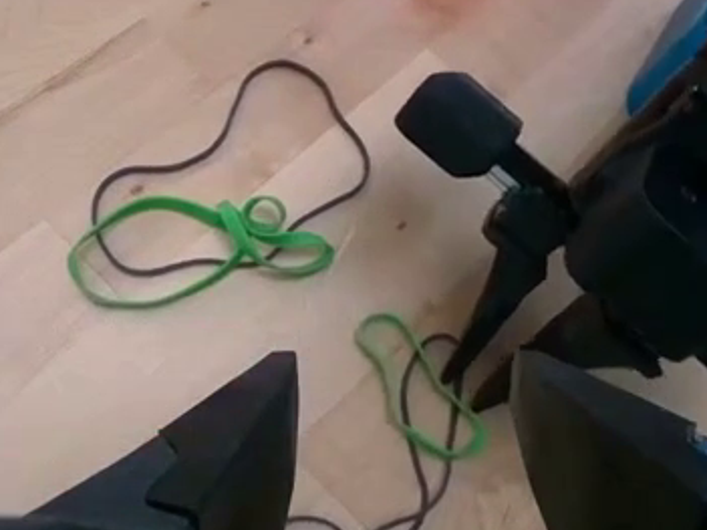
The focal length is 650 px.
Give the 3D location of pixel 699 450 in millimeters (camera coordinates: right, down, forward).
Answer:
(38, 20, 71)

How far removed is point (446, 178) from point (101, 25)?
17.2cm

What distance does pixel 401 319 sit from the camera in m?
0.291

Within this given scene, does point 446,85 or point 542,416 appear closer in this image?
point 542,416

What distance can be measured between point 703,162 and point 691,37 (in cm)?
12.4

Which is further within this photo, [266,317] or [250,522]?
[266,317]

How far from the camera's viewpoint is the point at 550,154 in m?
0.337

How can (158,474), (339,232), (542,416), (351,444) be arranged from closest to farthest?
(158,474) → (542,416) → (351,444) → (339,232)

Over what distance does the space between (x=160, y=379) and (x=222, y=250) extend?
59 mm

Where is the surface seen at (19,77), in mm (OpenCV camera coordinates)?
(-141, -79, 274)

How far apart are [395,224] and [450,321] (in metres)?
0.051

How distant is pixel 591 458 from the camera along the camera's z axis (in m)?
0.080

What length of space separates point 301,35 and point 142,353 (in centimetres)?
16.8

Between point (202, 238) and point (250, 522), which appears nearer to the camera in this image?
point (250, 522)

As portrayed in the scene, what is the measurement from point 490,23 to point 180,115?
0.173 metres

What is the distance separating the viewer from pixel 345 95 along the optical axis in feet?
1.030

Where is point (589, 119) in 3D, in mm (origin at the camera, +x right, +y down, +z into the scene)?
(125, -77, 349)

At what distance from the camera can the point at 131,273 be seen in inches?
10.45

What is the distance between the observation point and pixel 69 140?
10.75 inches

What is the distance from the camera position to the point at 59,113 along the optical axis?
27.5cm

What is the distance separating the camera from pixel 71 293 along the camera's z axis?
0.257m

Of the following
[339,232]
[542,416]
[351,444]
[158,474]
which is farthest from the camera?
[339,232]

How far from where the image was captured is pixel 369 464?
27.0 centimetres
